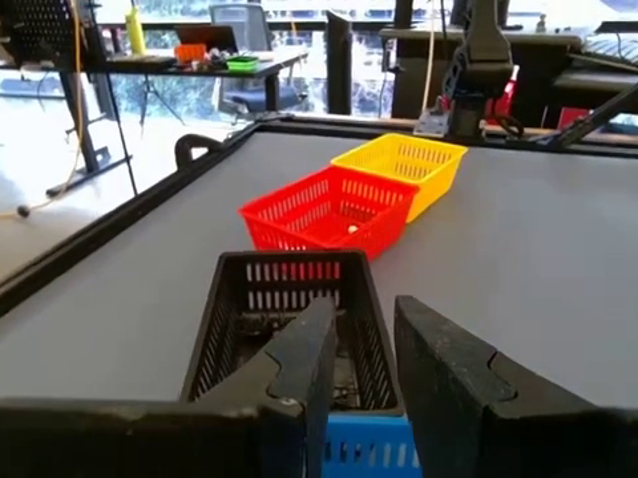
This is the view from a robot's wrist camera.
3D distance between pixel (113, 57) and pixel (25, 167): 58in
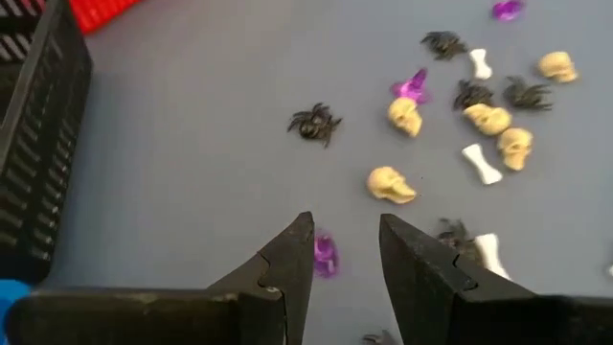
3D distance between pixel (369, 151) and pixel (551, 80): 6in
